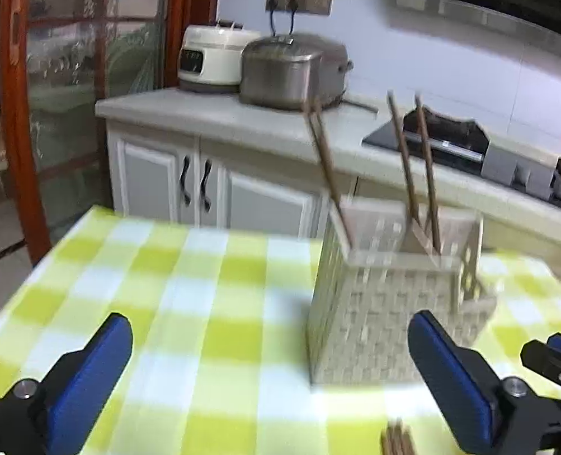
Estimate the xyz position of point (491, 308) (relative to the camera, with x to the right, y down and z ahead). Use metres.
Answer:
(0.172, 0.066, 0.239)

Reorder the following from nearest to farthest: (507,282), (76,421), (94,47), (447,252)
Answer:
(76,421) → (447,252) → (507,282) → (94,47)

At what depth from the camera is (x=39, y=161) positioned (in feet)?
2.964

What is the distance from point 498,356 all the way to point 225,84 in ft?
3.281

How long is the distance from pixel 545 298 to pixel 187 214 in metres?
0.839

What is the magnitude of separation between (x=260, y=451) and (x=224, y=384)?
0.236 ft

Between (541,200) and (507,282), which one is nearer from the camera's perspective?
(507,282)

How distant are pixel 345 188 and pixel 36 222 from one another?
0.956 metres

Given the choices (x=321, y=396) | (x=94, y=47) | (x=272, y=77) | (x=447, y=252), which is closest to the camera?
(x=321, y=396)

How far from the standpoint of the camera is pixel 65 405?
6.4 cm

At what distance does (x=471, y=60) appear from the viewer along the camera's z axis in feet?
2.922

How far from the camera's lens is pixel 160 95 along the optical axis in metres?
1.017

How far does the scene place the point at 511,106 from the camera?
88.5cm

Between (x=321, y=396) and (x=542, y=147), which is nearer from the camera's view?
(x=321, y=396)

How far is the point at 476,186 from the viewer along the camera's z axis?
53.6 cm

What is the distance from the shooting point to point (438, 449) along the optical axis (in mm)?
228

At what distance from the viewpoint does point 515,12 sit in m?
0.666

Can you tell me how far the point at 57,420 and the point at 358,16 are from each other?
1.253 meters

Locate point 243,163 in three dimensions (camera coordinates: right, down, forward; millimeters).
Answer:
(-81, -142, 755)

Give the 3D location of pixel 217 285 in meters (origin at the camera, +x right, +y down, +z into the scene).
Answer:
(-0.073, 0.068, 0.395)

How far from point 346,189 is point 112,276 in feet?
1.500

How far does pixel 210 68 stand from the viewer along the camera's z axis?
0.971m
